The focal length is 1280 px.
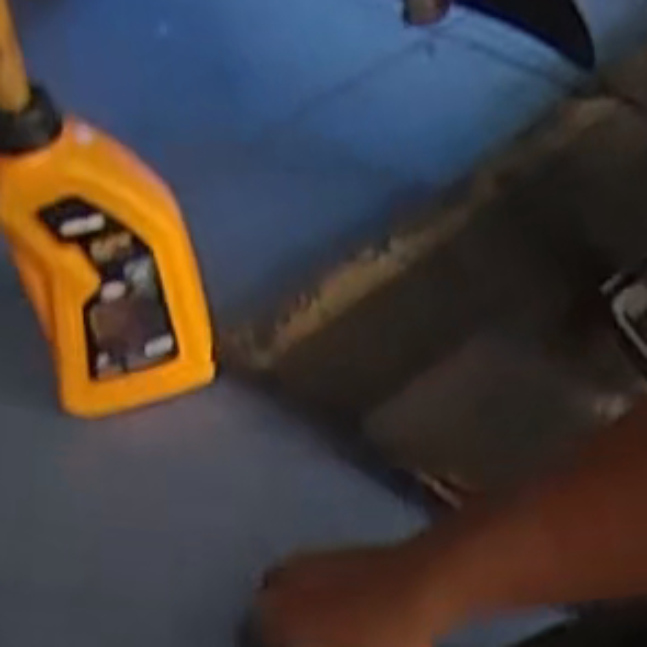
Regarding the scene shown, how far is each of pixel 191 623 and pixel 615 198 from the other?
0.416 meters

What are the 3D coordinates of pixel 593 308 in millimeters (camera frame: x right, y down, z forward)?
(172, -10, 811)

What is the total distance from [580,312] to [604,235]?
84mm

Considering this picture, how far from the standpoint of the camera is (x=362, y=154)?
3.558 feet

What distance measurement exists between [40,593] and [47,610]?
0.049 feet

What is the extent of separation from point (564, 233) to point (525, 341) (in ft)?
0.464

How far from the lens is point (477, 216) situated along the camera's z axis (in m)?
0.877

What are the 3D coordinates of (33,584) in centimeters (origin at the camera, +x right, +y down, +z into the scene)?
(-16.0, 14.5, 72.6)

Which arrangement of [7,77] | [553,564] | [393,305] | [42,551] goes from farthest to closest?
1. [393,305]
2. [42,551]
3. [7,77]
4. [553,564]

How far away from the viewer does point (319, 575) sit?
22.95 inches

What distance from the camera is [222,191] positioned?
1127 mm

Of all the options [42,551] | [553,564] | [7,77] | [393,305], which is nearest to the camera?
[553,564]

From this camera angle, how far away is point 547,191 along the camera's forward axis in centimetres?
89.9

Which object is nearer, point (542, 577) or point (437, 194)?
point (542, 577)

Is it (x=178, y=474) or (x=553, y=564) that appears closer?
(x=553, y=564)

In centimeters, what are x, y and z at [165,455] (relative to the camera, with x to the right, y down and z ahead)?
(-9.6, 8.0, 79.2)

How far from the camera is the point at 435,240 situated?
34.10 inches

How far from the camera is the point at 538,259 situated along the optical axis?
2.796ft

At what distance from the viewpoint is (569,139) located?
3.177ft

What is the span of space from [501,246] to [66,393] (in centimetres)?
29.9

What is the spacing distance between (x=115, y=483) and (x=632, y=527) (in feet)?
1.321

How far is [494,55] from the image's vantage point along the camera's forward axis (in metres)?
1.052

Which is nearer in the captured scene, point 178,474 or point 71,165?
point 71,165
